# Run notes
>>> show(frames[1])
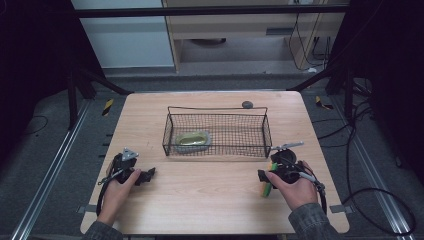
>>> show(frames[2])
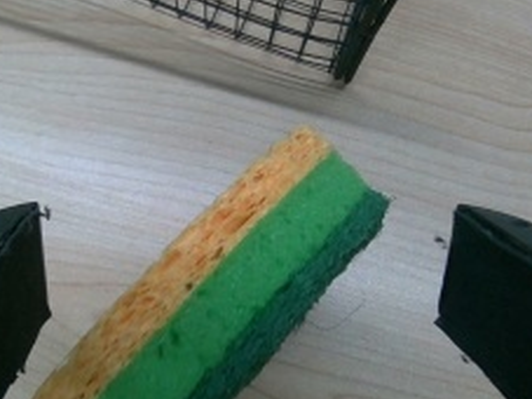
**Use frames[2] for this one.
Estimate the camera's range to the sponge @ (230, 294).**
9.2 centimetres

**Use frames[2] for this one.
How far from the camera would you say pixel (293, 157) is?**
10.5 centimetres

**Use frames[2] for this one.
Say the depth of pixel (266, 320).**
9.3 centimetres

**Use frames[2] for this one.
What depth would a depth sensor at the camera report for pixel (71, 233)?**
18.7 centimetres

